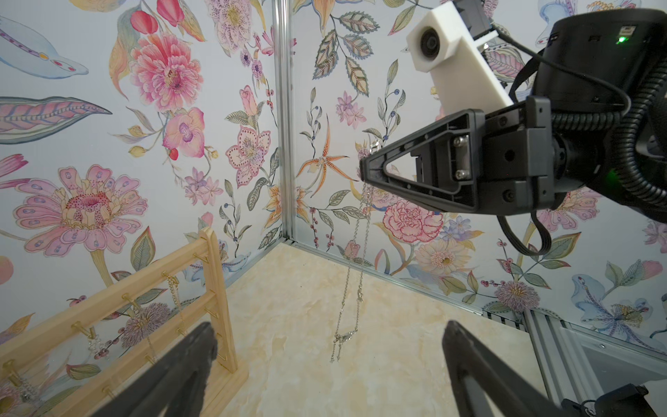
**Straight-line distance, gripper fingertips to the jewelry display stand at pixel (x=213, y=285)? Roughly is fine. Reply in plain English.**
The jewelry display stand at pixel (x=213, y=285) sits 32cm from the gripper's fingertips.

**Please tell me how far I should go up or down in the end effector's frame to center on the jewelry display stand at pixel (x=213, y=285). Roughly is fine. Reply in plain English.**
The TCP, moving up or down in the gripper frame to center on the jewelry display stand at pixel (x=213, y=285), needs to go 18cm down.

